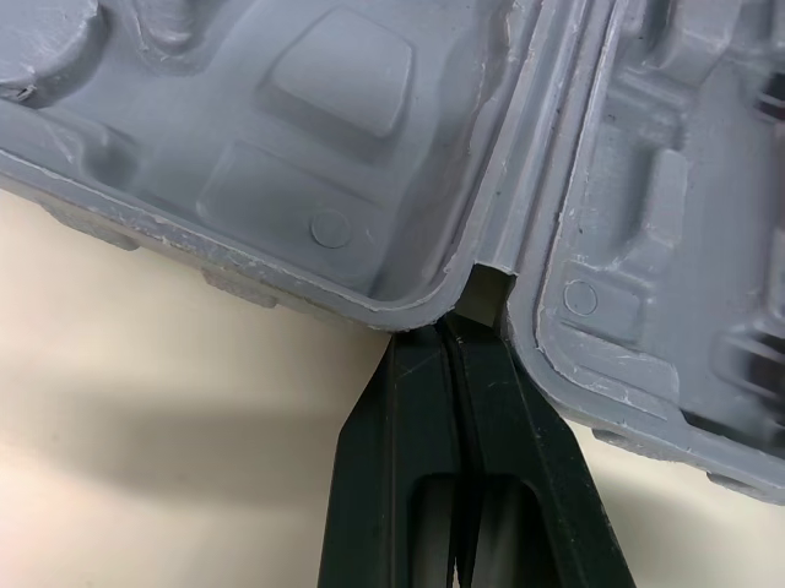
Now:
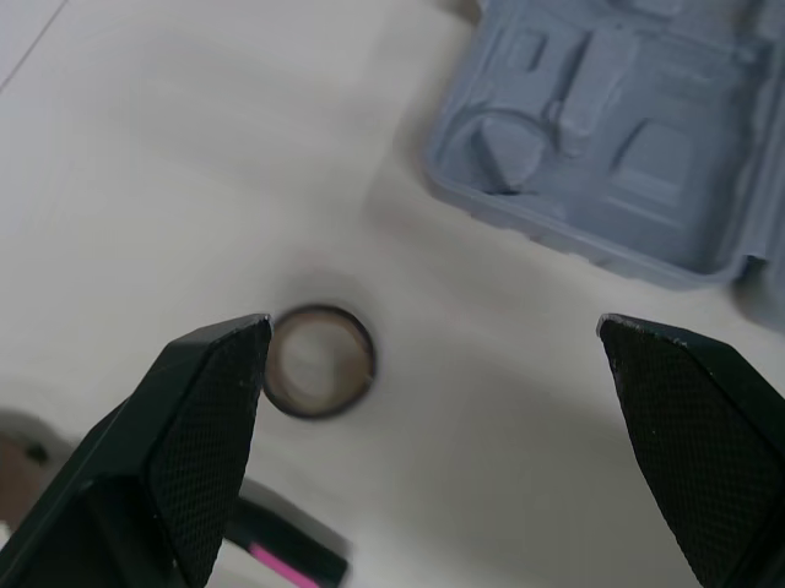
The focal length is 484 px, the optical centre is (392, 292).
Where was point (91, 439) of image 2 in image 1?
on the gripper
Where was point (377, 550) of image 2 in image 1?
out of view
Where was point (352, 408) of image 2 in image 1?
out of view
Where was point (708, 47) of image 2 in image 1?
out of view
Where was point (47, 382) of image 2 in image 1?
out of view
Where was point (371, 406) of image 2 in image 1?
out of view
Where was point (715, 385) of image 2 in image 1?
on the gripper
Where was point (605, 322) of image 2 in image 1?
on the gripper
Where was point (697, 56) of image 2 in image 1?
out of view
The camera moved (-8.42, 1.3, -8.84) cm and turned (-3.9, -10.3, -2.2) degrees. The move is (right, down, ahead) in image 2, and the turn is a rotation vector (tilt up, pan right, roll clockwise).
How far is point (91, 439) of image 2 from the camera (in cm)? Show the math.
In image 1: it moves with the camera, so can't triangulate
Estimated depth ≈ 6.0 cm
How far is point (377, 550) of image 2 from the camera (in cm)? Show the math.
In image 1: out of view, so can't triangulate
Estimated depth ≈ 16.3 cm
